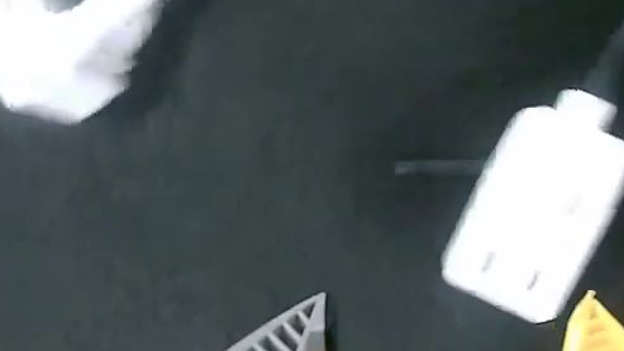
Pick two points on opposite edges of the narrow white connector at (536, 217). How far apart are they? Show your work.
True size: about 5.7 cm
Edges: (495, 304), (594, 96)
Size in the image = sqrt((594 - 495)^2 + (304 - 96)^2) = 230 px
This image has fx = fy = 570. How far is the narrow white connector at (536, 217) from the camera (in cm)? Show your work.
Depth = focal length * true size / size in the image = 570 * 5.7 / 230 = 14.1 cm
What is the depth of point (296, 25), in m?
0.173
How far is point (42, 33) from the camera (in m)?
0.159
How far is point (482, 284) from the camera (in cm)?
14.2
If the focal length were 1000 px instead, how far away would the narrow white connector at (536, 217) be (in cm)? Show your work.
Depth = focal length * true size / size in the image = 1000 * 5.7 / 230 = 24.8 cm
